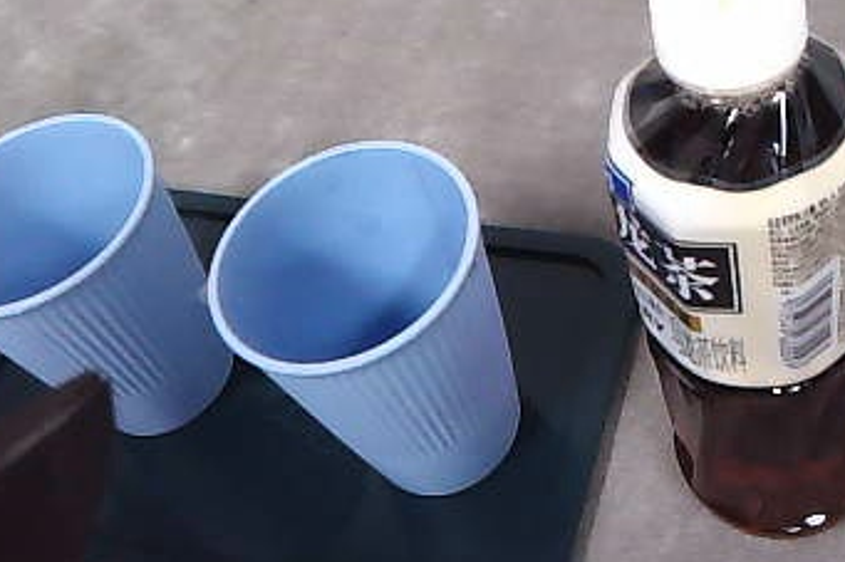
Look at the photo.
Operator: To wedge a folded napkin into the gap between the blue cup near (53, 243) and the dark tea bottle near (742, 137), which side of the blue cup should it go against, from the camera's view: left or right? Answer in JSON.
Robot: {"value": "right"}
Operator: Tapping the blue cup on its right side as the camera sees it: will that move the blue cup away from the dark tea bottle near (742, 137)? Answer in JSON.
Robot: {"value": "yes"}
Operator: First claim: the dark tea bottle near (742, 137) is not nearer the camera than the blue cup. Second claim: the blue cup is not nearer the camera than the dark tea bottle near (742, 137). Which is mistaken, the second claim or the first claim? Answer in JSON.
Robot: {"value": "the first claim"}
